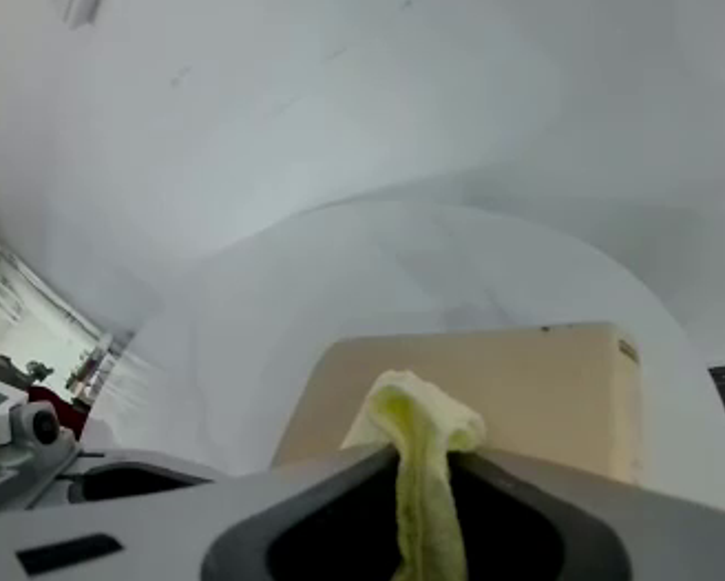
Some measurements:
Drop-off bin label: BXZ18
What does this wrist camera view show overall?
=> A gripper at the bottom of the view is over a tan, box-like object with a piece of pale yellow fabric in front of it. The object rests on a round white surface, with white material behind it. Part of a cluttered room is visible at the left edge.
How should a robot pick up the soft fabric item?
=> Pinch a fold and lift gently
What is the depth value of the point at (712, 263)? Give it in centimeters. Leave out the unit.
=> 34.1
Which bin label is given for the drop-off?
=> BXZ18
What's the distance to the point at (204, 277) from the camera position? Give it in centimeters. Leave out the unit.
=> 75.6
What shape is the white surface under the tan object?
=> Round
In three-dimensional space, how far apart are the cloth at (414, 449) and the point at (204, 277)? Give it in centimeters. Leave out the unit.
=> 76.9
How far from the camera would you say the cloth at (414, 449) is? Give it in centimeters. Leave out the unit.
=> 9.1
